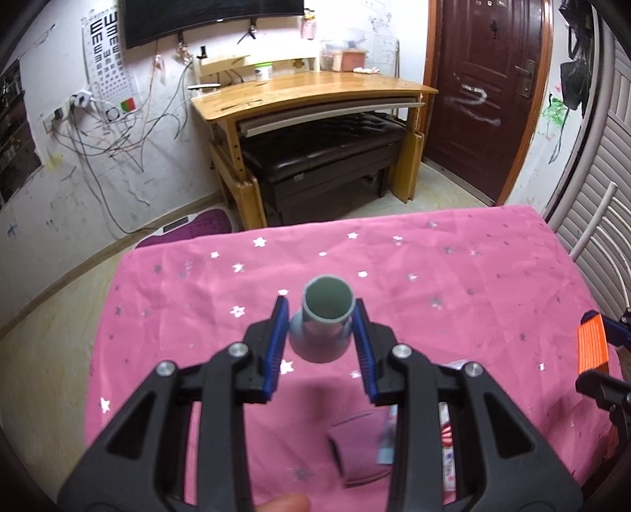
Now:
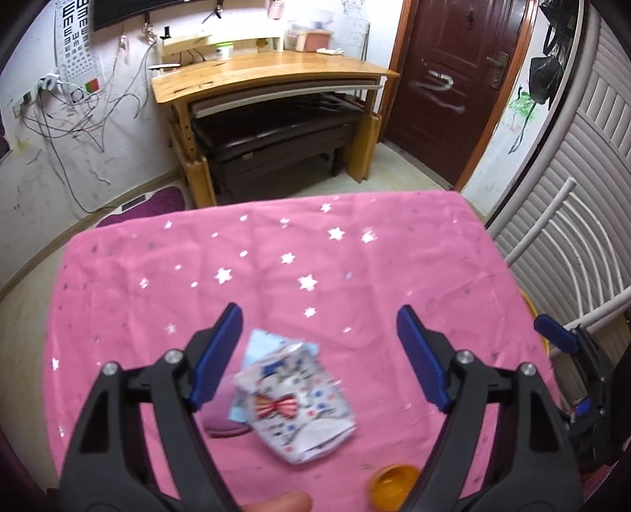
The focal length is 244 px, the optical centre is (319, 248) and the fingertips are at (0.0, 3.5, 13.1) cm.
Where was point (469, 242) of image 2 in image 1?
[551, 253]
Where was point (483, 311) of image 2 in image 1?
[572, 315]
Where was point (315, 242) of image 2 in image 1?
[430, 259]
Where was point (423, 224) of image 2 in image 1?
[515, 238]
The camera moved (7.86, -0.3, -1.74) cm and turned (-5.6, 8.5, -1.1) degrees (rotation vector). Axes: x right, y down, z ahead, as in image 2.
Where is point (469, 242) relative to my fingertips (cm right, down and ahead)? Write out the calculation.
Same point in image 1: (551, 253)
Lens distortion: too large to triangulate
Depth: about 27.1 cm
Right of the camera: about 19.2 cm
Down from the camera: about -0.7 cm
Offset = (right, down, depth) - fingertips = (19.2, -0.7, 27.1) - (0.0, 3.5, 13.1) = (19.2, -4.2, 14.0) cm
Between the fingers? no
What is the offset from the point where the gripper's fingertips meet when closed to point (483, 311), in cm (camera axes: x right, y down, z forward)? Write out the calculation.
Same point in image 1: (572, 315)
Lens distortion: too large to triangulate
Depth: about 21.4 cm
Right of the camera: about 17.7 cm
Down from the camera: about 6.8 cm
Offset = (right, down, depth) - fingertips = (17.7, 6.8, 21.4) - (0.0, 3.5, 13.1) = (17.7, 3.3, 8.3) cm
Between the fingers? no
